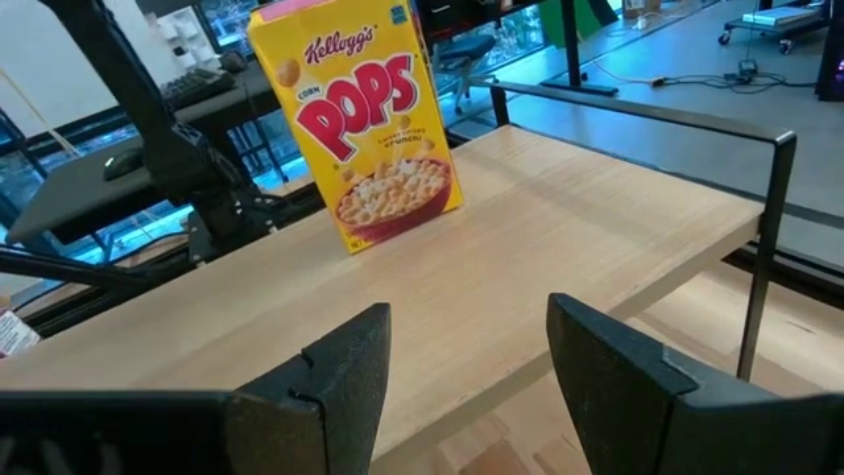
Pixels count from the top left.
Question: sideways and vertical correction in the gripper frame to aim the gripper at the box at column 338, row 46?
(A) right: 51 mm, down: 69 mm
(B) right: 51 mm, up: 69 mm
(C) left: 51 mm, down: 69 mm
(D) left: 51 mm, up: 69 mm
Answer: D

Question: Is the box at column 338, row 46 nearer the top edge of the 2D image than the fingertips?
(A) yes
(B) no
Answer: A

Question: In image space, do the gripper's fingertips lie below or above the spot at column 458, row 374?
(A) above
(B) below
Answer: A

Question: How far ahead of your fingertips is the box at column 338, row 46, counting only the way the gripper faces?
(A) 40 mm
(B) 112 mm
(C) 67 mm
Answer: B

